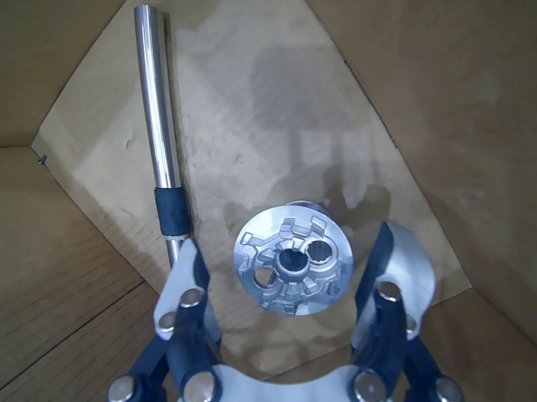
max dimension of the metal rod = 10.4 cm
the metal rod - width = 1.5 cm
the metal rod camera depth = 12.0 cm
